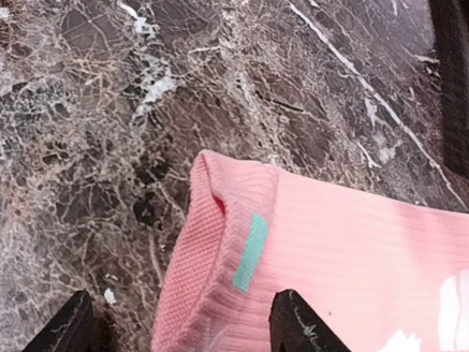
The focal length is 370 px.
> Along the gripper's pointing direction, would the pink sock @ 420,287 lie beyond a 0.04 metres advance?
No
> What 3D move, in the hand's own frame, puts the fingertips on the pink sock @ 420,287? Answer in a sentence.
The TCP reaches the pink sock @ 420,287 after a tool-frame translation of 10.0 centimetres right, 2.8 centimetres down and 2.0 centimetres forward.
